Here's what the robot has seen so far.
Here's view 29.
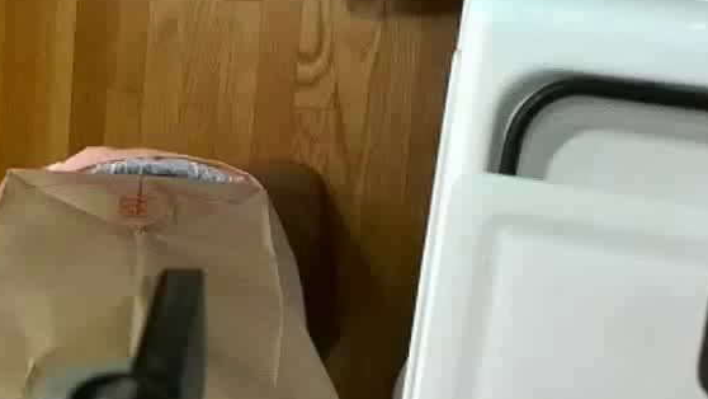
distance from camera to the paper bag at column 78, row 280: 63.3 centimetres.
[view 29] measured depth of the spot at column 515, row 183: 33.8 centimetres.
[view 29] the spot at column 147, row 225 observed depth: 73.2 centimetres.
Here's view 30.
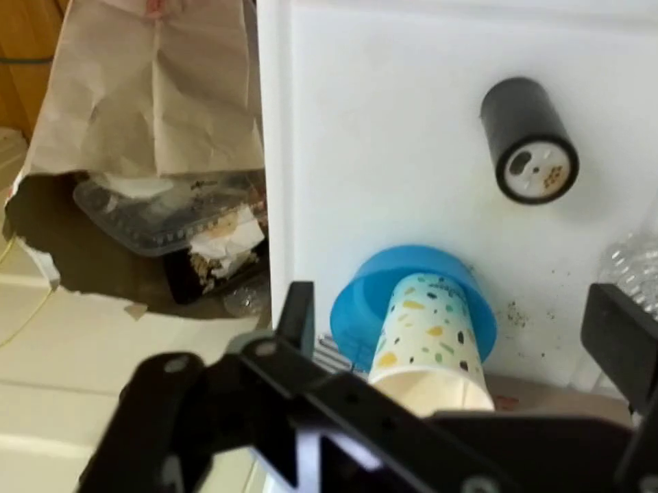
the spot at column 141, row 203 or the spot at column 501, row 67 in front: The spot at column 501, row 67.
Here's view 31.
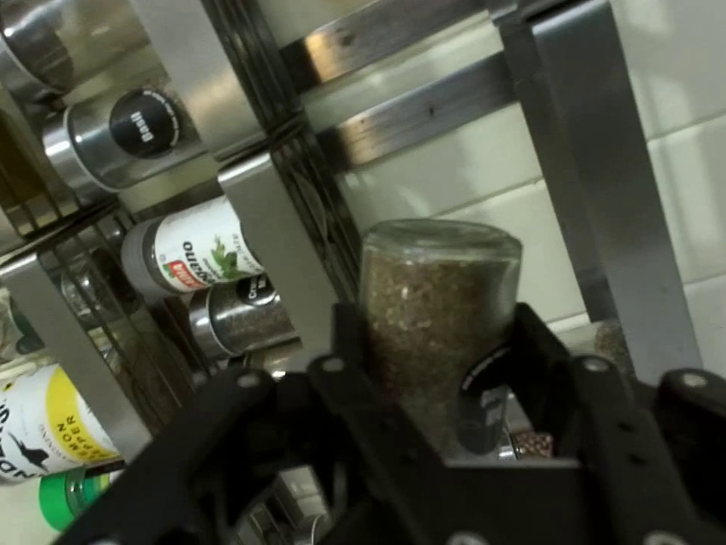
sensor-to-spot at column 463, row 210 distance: 30.3 centimetres.
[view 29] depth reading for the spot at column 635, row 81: 33.5 centimetres.
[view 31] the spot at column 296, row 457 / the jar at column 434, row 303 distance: 4.8 centimetres.
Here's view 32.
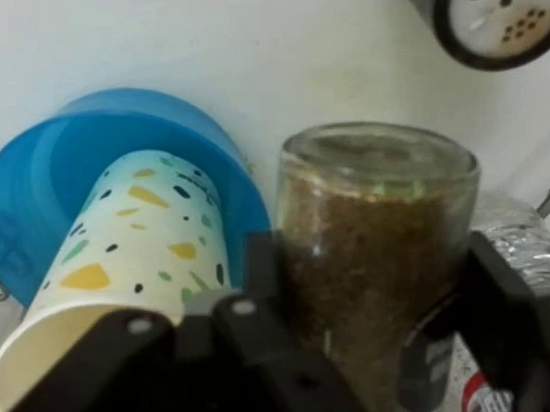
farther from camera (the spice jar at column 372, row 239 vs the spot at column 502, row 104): The spot at column 502, row 104.
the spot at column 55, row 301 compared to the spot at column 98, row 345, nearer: The spot at column 98, row 345.
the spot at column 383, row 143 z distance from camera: 15.4 centimetres.
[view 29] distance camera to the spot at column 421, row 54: 136.1 centimetres.
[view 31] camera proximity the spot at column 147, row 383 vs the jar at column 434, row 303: The jar at column 434, row 303.
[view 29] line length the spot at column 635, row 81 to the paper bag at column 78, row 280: 42.7 centimetres.
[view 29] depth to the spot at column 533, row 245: 33.7 centimetres.
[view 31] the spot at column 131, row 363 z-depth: 27.9 centimetres.
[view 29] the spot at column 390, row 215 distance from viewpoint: 139.4 centimetres.
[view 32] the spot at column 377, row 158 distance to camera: 14.5 centimetres.
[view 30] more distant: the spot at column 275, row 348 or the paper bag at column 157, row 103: The paper bag at column 157, row 103.
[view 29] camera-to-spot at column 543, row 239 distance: 33.7 centimetres.
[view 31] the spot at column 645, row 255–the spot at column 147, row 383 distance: 23.8 centimetres.
